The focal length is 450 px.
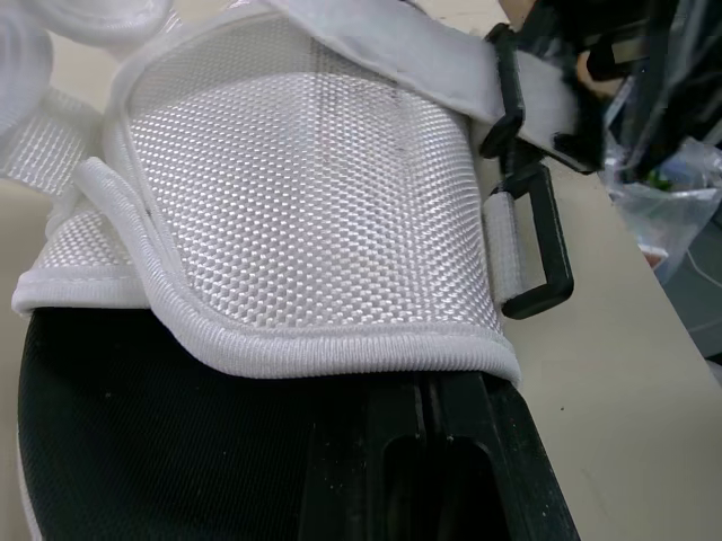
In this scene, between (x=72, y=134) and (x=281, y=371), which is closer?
(x=281, y=371)

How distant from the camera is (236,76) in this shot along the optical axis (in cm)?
9.9

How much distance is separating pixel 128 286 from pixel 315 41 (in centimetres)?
6.5

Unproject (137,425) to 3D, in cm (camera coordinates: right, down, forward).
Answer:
(-4.5, 3.1, 8.8)

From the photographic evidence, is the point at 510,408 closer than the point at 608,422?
Yes

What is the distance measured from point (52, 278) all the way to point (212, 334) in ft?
0.148

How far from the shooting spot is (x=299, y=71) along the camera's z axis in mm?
96

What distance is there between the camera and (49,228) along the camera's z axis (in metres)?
0.100

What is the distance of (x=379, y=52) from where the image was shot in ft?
0.324

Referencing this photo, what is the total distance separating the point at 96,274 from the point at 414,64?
0.269ft

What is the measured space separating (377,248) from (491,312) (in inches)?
0.88

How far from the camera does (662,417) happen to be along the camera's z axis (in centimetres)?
11.8

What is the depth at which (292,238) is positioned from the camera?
78 millimetres

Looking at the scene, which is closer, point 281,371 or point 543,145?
point 281,371

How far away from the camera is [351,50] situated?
0.313 ft

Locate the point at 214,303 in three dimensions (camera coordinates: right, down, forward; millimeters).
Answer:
(-24, 5, 73)

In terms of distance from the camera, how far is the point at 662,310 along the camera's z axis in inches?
5.64

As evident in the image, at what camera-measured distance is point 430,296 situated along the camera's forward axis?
7.2 cm

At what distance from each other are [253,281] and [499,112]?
0.237 ft

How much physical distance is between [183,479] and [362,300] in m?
0.052

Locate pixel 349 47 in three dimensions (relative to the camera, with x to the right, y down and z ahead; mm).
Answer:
(-3, -49, 95)
